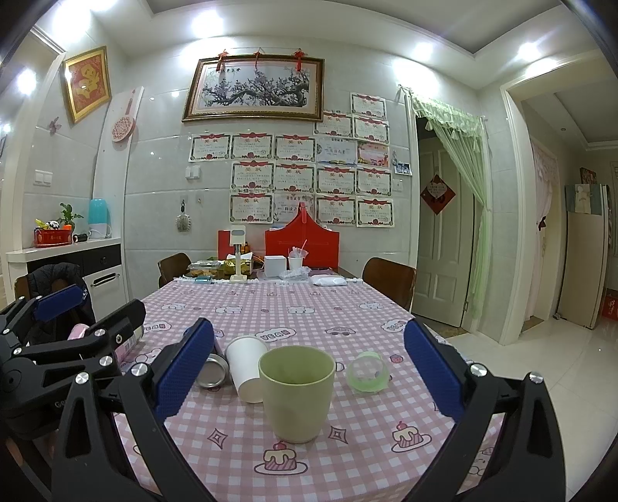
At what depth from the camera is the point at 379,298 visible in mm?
783

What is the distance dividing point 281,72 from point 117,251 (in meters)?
1.71

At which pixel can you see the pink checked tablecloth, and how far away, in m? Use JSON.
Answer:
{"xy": [367, 433], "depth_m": 0.223}

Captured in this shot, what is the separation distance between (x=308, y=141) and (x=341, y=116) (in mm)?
316

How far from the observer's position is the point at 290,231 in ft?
4.23

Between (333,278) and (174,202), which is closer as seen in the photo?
(333,278)

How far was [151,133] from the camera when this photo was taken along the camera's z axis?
50.28 inches

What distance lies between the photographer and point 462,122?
1550mm

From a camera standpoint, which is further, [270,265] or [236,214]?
[236,214]

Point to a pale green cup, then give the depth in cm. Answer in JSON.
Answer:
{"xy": [296, 392], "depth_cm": 18.8}

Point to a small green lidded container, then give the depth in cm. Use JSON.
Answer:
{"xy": [367, 371], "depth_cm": 33.3}

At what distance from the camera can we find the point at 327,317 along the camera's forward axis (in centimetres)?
62.3

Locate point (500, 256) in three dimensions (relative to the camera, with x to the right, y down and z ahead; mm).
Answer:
(1741, 33, 1642)

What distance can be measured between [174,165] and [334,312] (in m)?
1.40

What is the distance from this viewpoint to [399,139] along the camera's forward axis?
5.015 feet

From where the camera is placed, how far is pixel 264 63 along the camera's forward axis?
1316 millimetres

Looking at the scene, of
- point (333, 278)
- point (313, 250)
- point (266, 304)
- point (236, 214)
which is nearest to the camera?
point (266, 304)

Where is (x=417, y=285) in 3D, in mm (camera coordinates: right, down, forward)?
(1225, 368, 2452)

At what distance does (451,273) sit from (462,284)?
16.7cm

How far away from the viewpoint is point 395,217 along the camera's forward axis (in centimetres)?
158.5
